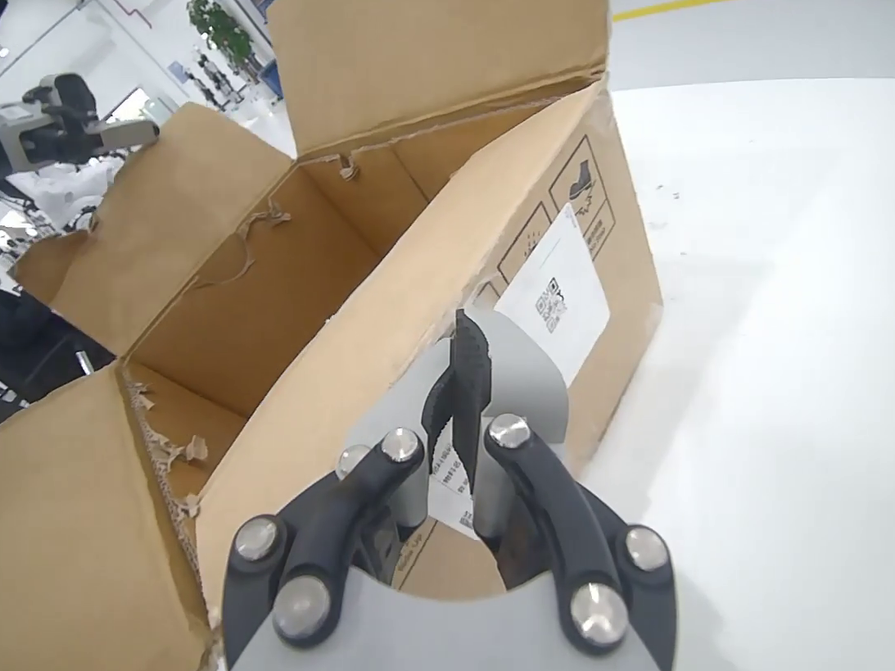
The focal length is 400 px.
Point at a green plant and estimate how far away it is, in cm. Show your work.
Pixel: (206, 15)
Edge pixels: (190, 0), (249, 56)
Apparent span = √((249 - 190)² + (56 - 0)²) = 81 px
Real span ≈ 87.7 cm
Distance = focal length × real span / apparent span = 400 × 87.7 / 81 = 433.1 cm
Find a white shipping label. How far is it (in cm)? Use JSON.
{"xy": [556, 297], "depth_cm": 16.9}
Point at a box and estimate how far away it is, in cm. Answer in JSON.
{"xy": [264, 292], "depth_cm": 34.5}
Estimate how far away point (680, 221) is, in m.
0.295
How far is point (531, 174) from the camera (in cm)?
14.6
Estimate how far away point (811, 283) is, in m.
0.221
